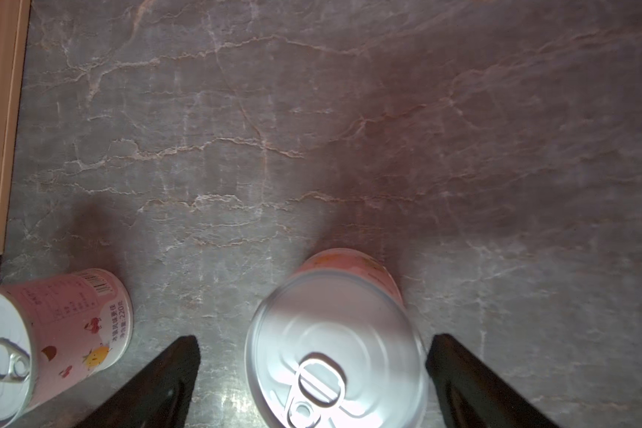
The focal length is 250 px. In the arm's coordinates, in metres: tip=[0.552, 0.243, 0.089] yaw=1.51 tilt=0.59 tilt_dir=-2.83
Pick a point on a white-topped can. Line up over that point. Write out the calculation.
White-topped can: at (337, 377)
Spot straight below the gripper: (316, 340)
Error right in the picture ~ 0.009 m
Error up in the picture ~ -0.013 m
Picture right, in the arm's axes = (cos(yaw), sin(yaw)) = (cos(1.51), sin(1.51)) = (0.061, 0.998)
Picture up, in the arm's axes = (-sin(yaw), cos(yaw)) = (-0.998, 0.061)
Move = error right * picture right + error up * picture up = 0.009 * (0.061, 0.998) + (-0.013) * (-0.998, 0.061) = (0.014, 0.008) m
Target = tip + move = (0.552, 0.243) + (0.014, 0.008) = (0.566, 0.251) m
Distance to move = sqrt(0.014**2 + 0.008**2) = 0.016 m
Lined up already (within 0.02 m)? 0.016 < 0.02, so yes
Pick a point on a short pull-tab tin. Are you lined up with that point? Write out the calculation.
Short pull-tab tin: at (305, 409)
Spot straight below the gripper: (316, 340)
Error right in the picture ~ -0.005 m
Error up in the picture ~ -0.027 m
Picture right, in the arm's axes = (cos(yaw), sin(yaw)) = (cos(1.51), sin(1.51)) = (0.061, 0.998)
Picture up, in the arm's axes = (-sin(yaw), cos(yaw)) = (-0.998, 0.061)
Move = error right * picture right + error up * picture up = -0.005 * (0.061, 0.998) + (-0.027) * (-0.998, 0.061) = (0.027, -0.007) m
Target = tip + move = (0.552, 0.243) + (0.027, -0.007) = (0.579, 0.236) m
Distance to move = sqrt(0.027**2 + (-0.007)**2) = 0.028 m
Lined up (within 0.02 m)? 0.028 >= 0.02, so no
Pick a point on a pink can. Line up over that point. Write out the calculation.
Pink can: at (47, 331)
Spot straight below the gripper: (316, 340)
Error right in the picture ~ -0.158 m
Error up in the picture ~ -0.012 m (as if seen from straight overhead; perspective puts the point's pixel above the landing spot)
Picture right, in the arm's axes = (cos(yaw), sin(yaw)) = (cos(1.51), sin(1.51)) = (0.061, 0.998)
Picture up, in the arm's axes = (-sin(yaw), cos(yaw)) = (-0.998, 0.061)
Move = error right * picture right + error up * picture up = -0.158 * (0.061, 0.998) + (-0.012) * (-0.998, 0.061) = (0.002, -0.158) m
Target = tip + move = (0.552, 0.243) + (0.002, -0.158) = (0.554, 0.085) m
Distance to move = sqrt(0.002**2 + (-0.158)**2) = 0.158 m
Lined up already (within 0.02 m)? 0.158 >= 0.02, so no
